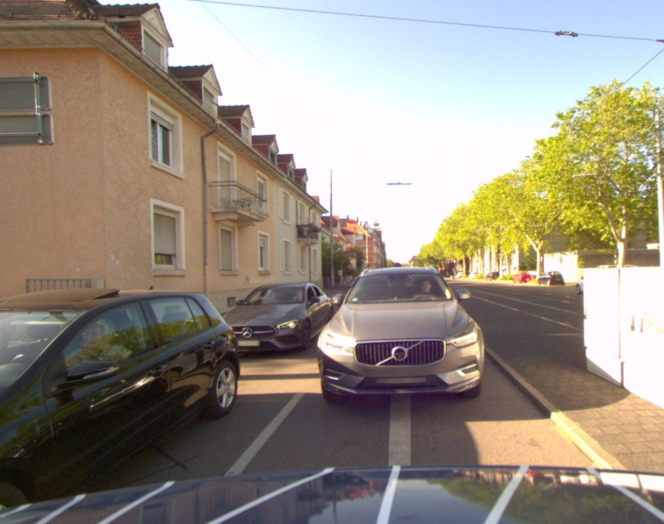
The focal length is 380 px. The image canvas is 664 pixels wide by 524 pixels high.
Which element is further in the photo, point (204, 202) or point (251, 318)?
point (204, 202)

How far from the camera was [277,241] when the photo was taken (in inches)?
913

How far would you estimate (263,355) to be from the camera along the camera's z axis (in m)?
7.36

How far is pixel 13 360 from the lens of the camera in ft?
12.0

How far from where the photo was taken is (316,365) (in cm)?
420

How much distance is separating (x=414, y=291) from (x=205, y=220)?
10962 mm

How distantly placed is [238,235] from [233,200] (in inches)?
60.6

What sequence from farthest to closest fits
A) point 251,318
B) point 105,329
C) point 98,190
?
point 98,190, point 251,318, point 105,329

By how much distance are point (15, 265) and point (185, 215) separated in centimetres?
454

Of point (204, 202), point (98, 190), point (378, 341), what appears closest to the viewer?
point (378, 341)

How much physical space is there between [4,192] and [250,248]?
9.46 m

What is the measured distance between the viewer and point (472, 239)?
219 feet

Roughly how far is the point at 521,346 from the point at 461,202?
72.9 metres

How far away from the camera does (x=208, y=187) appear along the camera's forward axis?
50.9 ft

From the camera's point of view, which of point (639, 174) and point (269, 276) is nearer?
point (269, 276)

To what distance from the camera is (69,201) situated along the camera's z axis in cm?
1055

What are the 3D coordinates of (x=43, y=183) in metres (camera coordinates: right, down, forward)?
(-6.82, -1.89, 10.65)

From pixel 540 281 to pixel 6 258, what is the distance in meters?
41.7

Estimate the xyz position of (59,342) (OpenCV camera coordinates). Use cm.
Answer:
(-184, 57, 299)

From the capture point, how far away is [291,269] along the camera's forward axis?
2602 centimetres

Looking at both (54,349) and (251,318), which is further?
(251,318)

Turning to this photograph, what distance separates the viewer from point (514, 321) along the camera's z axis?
10.5 m

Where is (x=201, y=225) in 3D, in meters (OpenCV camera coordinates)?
(-4.58, -1.30, 14.96)
